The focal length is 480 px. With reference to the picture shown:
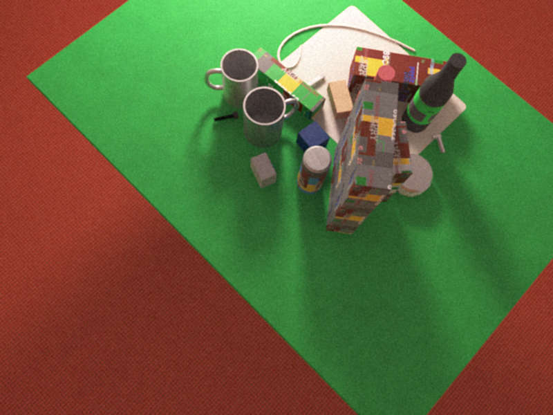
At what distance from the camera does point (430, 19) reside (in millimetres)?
2265

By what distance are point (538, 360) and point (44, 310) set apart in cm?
187.8

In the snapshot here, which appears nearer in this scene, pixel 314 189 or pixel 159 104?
pixel 314 189

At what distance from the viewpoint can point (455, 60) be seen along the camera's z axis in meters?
0.845

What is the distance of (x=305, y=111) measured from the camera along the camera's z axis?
40.76 inches

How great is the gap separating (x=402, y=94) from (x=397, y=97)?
31.5 cm

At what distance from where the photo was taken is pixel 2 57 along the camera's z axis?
2092 mm

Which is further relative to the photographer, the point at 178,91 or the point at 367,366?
the point at 178,91

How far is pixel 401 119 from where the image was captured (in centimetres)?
106.2

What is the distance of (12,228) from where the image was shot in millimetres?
1887

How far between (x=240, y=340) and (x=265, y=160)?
1.039 metres

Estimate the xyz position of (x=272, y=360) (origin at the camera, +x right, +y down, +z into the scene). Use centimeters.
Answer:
(-1.4, 56.9, 180.1)

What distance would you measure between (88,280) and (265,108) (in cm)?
117.9

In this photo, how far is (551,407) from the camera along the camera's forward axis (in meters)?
1.808

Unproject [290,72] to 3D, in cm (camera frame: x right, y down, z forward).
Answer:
(3.0, -28.8, 103.9)

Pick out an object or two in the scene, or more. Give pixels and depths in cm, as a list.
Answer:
- block [263, 170]: 96.2 cm
- bolt [227, 117]: 103.3 cm
- mug [236, 70]: 103.5 cm

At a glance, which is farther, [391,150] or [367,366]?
[367,366]

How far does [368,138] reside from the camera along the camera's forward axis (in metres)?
0.733
